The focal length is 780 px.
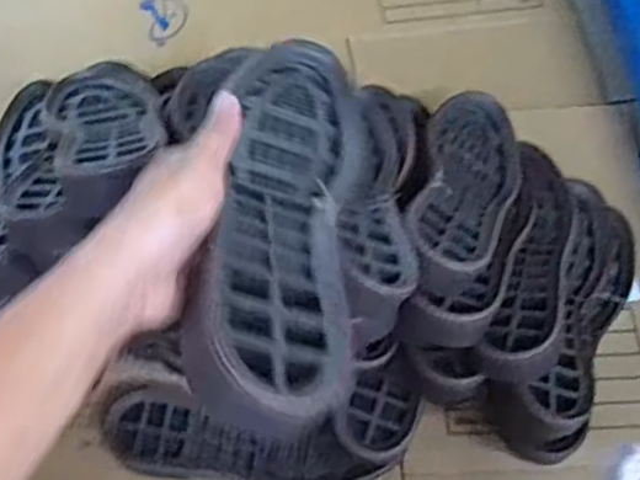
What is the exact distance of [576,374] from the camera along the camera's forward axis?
2.160 feet

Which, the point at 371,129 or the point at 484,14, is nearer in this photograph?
the point at 371,129

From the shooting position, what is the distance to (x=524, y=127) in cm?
88.8

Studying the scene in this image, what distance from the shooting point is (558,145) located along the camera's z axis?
87.5 centimetres

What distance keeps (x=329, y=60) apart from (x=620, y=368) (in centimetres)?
43.9

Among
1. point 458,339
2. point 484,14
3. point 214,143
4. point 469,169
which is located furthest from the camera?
point 484,14

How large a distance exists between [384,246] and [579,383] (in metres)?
0.219

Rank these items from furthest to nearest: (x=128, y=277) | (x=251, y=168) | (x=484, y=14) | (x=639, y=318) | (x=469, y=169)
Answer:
(x=484, y=14) → (x=639, y=318) → (x=469, y=169) → (x=251, y=168) → (x=128, y=277)

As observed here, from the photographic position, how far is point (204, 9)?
959 mm

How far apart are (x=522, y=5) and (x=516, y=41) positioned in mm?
54

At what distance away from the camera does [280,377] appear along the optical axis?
34.5 centimetres

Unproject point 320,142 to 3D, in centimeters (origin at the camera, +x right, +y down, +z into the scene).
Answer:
(0.0, -6.2, 49.4)

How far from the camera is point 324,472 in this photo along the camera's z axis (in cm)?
70.9

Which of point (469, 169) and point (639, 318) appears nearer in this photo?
point (469, 169)

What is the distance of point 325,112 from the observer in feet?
1.666

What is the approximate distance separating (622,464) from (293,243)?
0.191 meters

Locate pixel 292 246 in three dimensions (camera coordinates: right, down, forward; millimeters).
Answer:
(-15, 4, 410)

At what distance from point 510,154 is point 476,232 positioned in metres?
0.155

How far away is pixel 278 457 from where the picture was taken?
0.709 m

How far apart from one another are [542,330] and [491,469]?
166 mm

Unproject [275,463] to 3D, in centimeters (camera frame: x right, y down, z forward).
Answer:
(-4.1, 20.2, 70.8)

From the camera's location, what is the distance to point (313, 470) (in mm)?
709

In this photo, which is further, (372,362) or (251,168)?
(372,362)
